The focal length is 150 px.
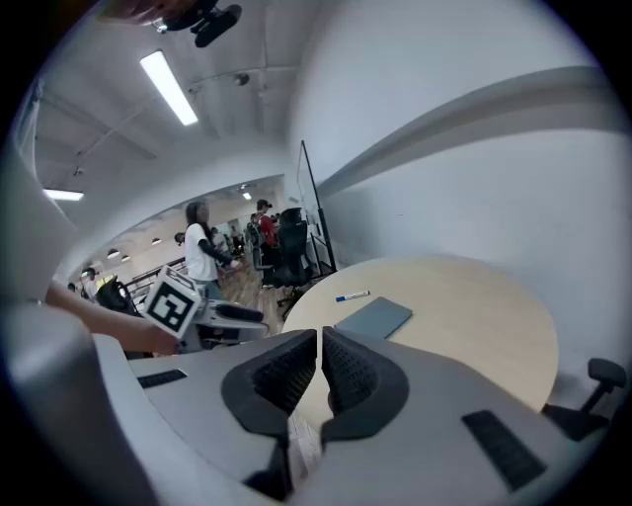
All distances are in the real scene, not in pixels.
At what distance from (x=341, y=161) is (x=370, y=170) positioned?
14.26 inches

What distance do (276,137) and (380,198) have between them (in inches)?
124.64

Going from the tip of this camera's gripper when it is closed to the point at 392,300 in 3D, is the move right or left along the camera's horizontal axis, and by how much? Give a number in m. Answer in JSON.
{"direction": "right", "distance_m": 0.303}

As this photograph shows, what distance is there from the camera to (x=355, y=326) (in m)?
0.47

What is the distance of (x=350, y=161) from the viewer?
4.272ft

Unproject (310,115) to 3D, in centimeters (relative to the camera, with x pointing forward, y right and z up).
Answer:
(175.5, -12.2, 204.9)

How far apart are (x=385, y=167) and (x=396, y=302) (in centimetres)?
107.7

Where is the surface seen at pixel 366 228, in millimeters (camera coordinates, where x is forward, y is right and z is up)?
(1629, 543, 270)

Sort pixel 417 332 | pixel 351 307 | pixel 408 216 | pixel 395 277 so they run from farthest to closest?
pixel 408 216
pixel 395 277
pixel 351 307
pixel 417 332

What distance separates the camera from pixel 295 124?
7.957 ft

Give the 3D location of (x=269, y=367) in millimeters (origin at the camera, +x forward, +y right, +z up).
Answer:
(58, -23, -54)

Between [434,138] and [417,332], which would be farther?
[434,138]

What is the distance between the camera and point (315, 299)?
0.69 metres

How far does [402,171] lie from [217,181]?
344.1cm

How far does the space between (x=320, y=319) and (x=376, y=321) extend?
0.21m

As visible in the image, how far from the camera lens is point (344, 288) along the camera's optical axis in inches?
29.08

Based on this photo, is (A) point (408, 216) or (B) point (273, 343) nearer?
(B) point (273, 343)

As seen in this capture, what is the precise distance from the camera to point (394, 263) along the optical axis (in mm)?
871

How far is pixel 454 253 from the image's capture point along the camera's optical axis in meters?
0.70

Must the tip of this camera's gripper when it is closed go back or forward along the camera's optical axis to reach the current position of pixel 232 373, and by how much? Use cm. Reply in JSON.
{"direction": "back", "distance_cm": 6.2}

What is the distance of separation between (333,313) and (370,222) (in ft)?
3.97

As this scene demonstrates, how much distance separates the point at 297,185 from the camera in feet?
10.96

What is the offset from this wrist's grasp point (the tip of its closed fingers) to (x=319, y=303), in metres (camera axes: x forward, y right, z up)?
(0.548, 0.010, -0.179)

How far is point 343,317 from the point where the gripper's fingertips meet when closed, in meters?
0.48

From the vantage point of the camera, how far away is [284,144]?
9.941 ft

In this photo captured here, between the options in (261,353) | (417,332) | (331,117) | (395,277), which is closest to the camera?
(261,353)

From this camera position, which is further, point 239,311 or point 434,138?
point 434,138
